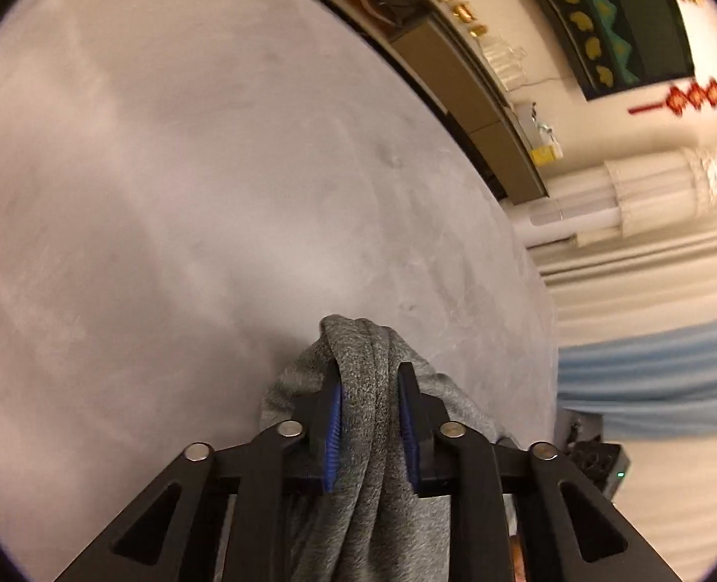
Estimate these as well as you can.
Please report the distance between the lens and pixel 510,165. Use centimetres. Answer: 137.3
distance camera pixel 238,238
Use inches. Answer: 5.6
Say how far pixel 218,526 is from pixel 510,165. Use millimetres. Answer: 1715
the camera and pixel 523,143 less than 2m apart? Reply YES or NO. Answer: YES
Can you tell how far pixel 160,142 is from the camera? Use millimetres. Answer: 116
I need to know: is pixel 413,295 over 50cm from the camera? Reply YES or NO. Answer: NO
